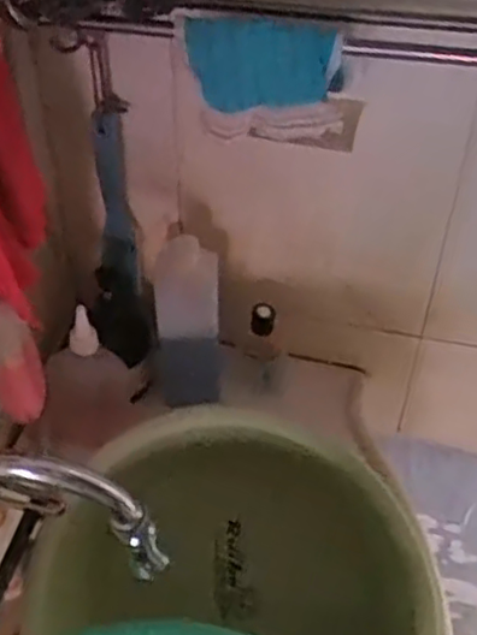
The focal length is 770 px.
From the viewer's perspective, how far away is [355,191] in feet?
2.238

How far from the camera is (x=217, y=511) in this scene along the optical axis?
758 mm

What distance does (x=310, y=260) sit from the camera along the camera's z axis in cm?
76.6

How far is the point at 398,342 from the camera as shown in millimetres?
817

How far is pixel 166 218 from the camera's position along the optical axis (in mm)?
759

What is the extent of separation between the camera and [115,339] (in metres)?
0.758

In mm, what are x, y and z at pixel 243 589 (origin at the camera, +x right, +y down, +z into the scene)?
(4, 258, 752)

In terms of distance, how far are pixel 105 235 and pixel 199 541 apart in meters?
0.315

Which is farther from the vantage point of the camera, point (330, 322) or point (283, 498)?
point (330, 322)

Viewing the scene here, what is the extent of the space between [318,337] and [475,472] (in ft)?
0.881

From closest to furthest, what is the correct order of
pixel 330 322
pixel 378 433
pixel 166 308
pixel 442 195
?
1. pixel 442 195
2. pixel 166 308
3. pixel 330 322
4. pixel 378 433

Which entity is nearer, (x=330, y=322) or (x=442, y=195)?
(x=442, y=195)

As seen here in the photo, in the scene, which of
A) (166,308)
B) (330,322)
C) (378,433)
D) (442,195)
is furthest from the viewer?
(378,433)

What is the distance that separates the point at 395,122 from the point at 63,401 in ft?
1.360

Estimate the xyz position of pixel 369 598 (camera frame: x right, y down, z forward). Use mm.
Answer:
(121, 261, 746)

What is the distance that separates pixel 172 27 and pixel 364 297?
36.5 centimetres

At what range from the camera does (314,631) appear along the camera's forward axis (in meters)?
0.751

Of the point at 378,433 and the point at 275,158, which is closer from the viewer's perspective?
the point at 275,158

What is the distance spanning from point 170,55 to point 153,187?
0.516ft

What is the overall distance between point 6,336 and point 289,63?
0.951 ft

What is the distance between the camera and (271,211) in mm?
729

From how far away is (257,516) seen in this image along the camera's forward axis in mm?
742

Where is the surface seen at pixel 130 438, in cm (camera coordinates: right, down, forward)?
(-9.1, 10.2, 65.4)
